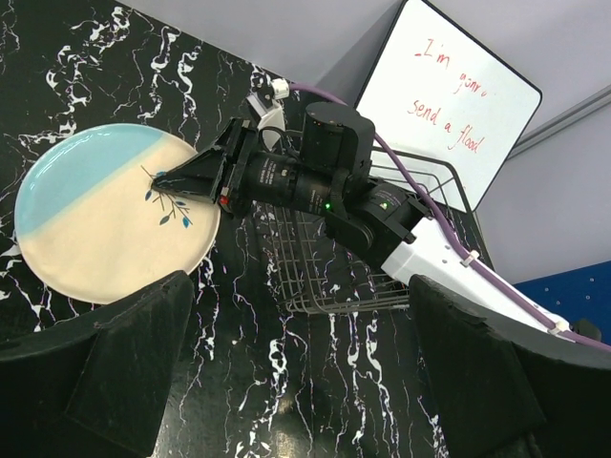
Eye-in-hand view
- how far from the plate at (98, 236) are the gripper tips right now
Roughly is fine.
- 0.33 m
